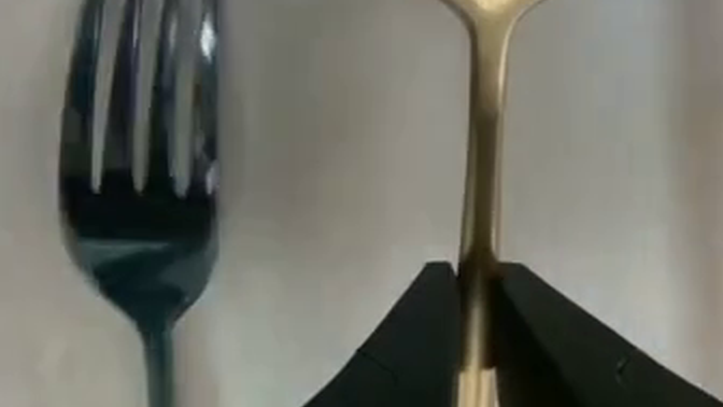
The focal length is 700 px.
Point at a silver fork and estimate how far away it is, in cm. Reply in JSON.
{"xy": [136, 151], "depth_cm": 10.9}
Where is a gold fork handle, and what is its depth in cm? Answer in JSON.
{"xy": [476, 390], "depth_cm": 9.9}
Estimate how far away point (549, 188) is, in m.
0.123
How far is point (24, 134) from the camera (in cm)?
11.8
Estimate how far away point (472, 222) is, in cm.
9.7
